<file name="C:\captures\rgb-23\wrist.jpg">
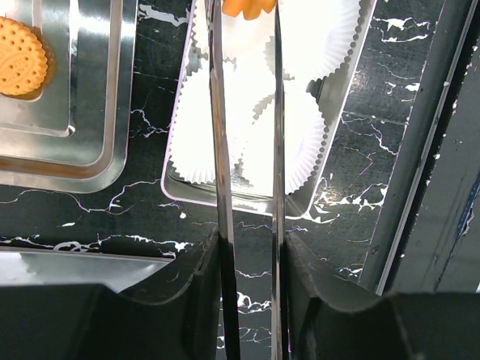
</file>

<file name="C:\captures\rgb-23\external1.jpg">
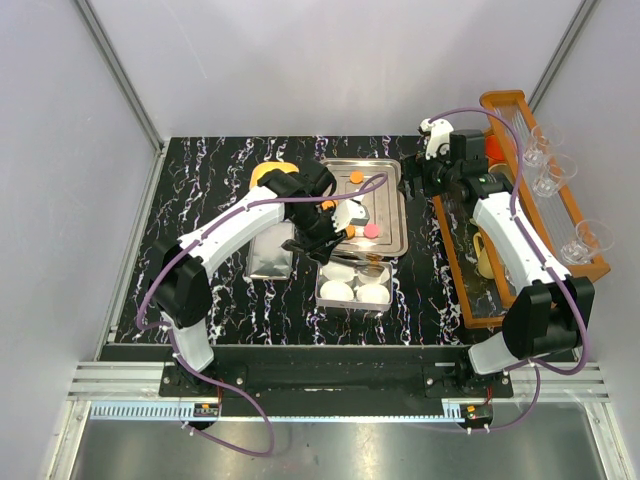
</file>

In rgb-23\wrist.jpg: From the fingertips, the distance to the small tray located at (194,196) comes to ten centimetres.
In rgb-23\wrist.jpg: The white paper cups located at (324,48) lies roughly seventeen centimetres from the fingertips.
